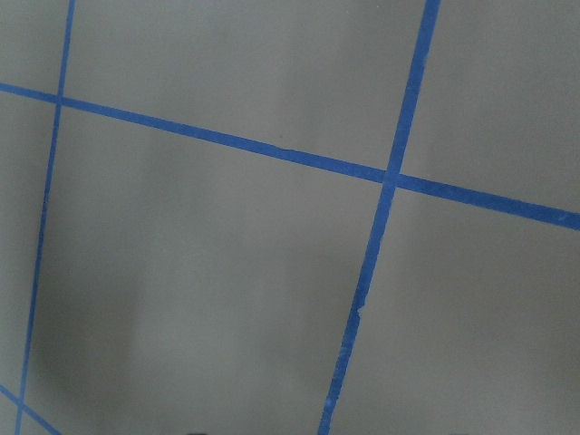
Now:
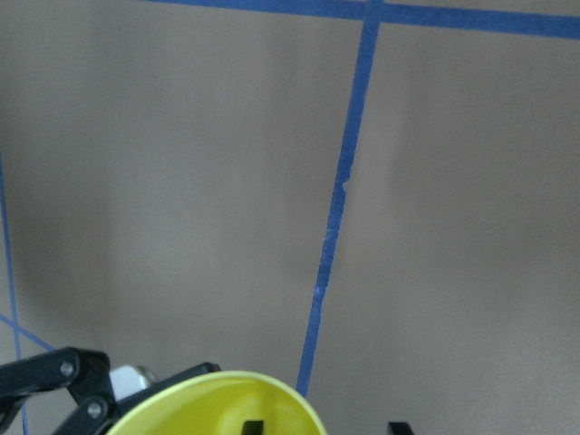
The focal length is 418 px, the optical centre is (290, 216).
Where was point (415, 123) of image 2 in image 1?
[421, 268]
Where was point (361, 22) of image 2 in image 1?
[380, 184]
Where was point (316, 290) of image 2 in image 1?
[327, 402]
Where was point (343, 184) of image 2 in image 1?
[359, 310]
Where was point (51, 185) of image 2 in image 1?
[87, 275]
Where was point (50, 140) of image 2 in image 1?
[94, 236]
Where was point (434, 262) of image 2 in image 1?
[434, 387]
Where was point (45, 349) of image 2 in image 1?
[50, 433]
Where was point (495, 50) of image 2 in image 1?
[486, 221]
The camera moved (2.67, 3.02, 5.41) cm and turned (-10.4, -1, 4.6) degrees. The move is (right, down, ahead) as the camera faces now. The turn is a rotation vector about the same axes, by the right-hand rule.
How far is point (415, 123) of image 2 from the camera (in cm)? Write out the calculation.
Same point in image 1: (421, 268)
Lens distortion: small
Corrected for the turn = (421, 268) rotated by (10.4, 1, -4.6) degrees = (429, 181)
Shift in y = 181 - 123 = 58 px
Pixels from centre = 181 - 216 = -35 px
Depth = (focal length * move down - pixels from centre * move ahead) / shift = (418 * 3.02 - (-35) * 5.41) / 58 = (1262.36 - (-189.35)) / 58 = 1451.71 / 58 = 25.0 cm
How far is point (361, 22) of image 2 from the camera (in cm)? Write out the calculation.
Same point in image 1: (380, 184)
Lens distortion: small
Corrected for the turn = (380, 184) rotated by (10.4, 1, -4.6) degrees = (385, 98)
Shift in y = 98 - 22 = 76 px
Pixels from centre = 98 - 216 = -118 px
Depth = (focal length * move down - pixels from centre * move ahead) / shift = (418 * 3.02 - (-118) * 5.41) / 76 = (1262.36 - (-638.38)) / 76 = 1900.74 / 76 = 25.0 cm
